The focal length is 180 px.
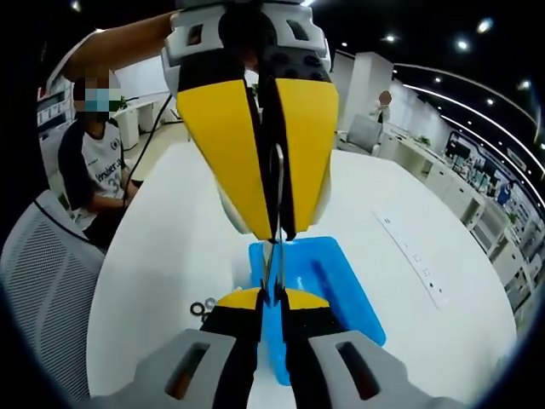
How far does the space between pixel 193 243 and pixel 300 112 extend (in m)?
0.27

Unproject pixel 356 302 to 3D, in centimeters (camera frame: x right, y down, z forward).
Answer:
(9.9, 11.4, 17.9)

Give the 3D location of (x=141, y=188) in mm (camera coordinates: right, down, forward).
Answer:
(-319, -47, 348)

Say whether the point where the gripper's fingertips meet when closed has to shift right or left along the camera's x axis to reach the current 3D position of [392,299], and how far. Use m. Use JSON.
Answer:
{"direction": "right", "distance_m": 0.188}

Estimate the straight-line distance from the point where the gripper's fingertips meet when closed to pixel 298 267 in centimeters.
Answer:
13.6

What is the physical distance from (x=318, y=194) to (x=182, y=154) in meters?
0.58

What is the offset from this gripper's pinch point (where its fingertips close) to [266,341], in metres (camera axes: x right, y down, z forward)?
(-0.012, 0.089, 0.039)

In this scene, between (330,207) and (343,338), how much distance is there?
36.4 cm

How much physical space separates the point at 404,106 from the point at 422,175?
2.50m

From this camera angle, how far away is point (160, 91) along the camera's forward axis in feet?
9.07

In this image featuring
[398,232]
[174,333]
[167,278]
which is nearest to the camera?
[174,333]

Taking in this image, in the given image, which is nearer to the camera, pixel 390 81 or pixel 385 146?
pixel 385 146

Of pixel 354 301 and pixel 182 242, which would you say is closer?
pixel 354 301

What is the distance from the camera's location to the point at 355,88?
10.201 feet

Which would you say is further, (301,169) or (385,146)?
(385,146)

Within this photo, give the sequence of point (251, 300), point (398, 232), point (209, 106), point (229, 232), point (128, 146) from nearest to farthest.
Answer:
1. point (209, 106)
2. point (251, 300)
3. point (229, 232)
4. point (398, 232)
5. point (128, 146)

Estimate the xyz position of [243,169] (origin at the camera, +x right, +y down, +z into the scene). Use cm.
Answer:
(-0.8, -1.0, 4.7)

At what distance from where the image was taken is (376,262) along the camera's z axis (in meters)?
0.28

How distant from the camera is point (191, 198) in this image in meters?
0.35

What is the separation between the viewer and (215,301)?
19.6cm

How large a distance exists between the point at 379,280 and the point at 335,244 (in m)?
0.12

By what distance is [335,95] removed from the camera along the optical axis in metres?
0.05

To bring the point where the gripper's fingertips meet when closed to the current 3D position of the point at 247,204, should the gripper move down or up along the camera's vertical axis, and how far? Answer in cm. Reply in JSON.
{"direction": "up", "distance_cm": 6.3}

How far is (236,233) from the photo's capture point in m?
0.29

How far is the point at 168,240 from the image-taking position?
25.4 cm

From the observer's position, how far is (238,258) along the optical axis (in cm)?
25.6

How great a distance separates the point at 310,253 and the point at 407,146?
311.3 cm
